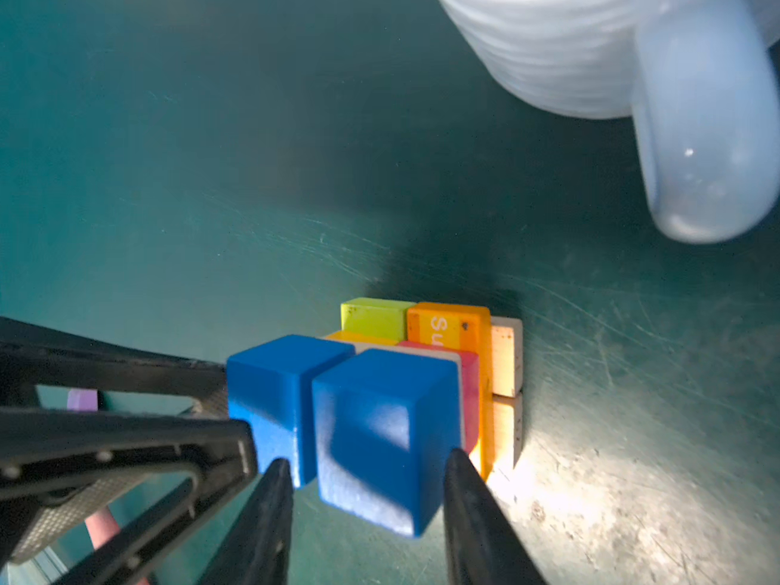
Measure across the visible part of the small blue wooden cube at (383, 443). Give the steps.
Actual size ≈ 3.8 cm
Edges: (317, 446), (461, 440)
Apparent size = √((461 − 317)² + (446 − 440)²) = 144 px
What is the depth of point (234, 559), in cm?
6.4
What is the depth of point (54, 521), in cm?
11.0
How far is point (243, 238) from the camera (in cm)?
24.6
